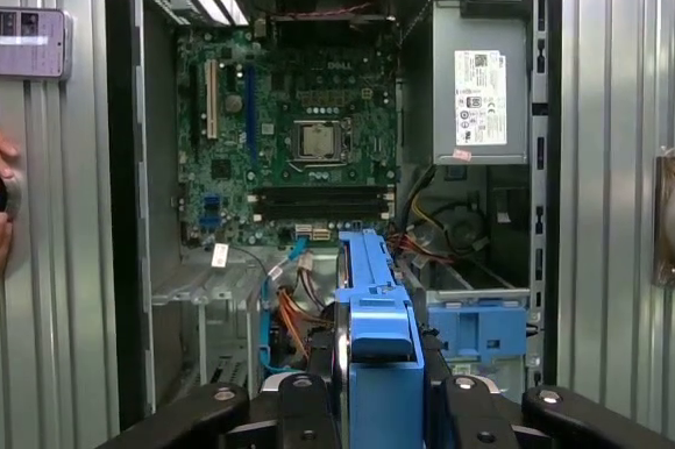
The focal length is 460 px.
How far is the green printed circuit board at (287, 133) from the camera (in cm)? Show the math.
Real size ≈ 22.0 cm
Edges: (286, 46), (289, 243)
Size in the image = √((289 − 286)² + (243 − 46)²) = 197 px
Depth = focal length × real size ÷ size in the image = 460 × 22.0 ÷ 197 = 51.4 cm
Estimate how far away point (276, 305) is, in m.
0.495
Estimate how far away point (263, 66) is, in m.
0.511
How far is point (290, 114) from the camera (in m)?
0.514
